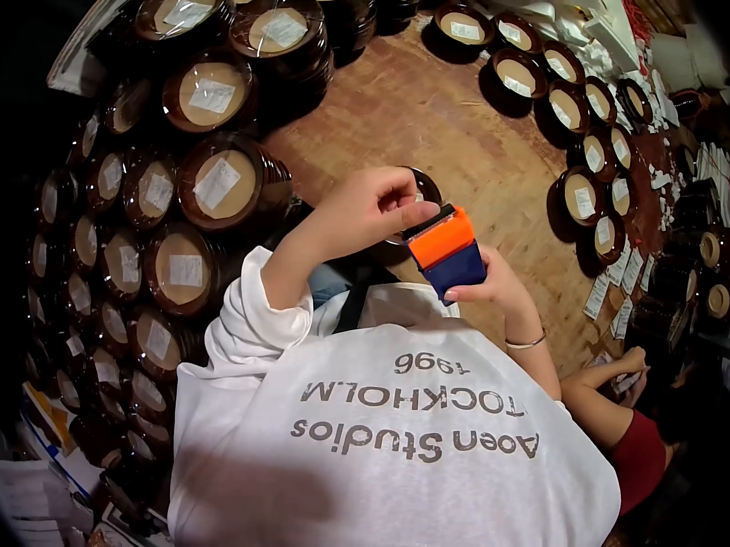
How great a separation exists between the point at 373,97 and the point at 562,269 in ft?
2.026

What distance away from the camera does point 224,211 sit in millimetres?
369

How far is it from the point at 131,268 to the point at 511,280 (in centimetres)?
61.5

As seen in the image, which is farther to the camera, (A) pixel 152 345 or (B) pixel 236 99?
(A) pixel 152 345

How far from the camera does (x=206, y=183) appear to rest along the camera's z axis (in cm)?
36.2

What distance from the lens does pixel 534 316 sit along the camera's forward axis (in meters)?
0.299

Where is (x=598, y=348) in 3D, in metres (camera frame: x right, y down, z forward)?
(0.758, 0.238, 0.644)

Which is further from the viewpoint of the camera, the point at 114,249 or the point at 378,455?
the point at 114,249

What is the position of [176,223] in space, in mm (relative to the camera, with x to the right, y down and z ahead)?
(-281, -76, 346)

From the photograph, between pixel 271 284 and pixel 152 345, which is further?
pixel 152 345

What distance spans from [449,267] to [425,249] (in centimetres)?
4.2

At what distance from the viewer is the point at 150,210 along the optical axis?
369 mm

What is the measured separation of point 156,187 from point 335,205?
369 mm

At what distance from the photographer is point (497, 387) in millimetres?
229

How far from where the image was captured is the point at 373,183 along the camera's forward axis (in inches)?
8.79

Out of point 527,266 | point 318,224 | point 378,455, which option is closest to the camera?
point 378,455

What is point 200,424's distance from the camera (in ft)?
0.584

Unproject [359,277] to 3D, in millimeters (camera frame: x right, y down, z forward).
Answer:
(-11, 9, 550)

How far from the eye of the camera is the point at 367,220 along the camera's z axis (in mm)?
221

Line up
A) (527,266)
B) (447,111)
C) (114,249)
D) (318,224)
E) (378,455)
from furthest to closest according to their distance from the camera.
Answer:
(527,266) > (447,111) > (114,249) > (318,224) > (378,455)

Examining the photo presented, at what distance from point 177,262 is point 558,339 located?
35.50 inches

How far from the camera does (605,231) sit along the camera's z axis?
0.532 metres

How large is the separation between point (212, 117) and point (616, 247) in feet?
2.982
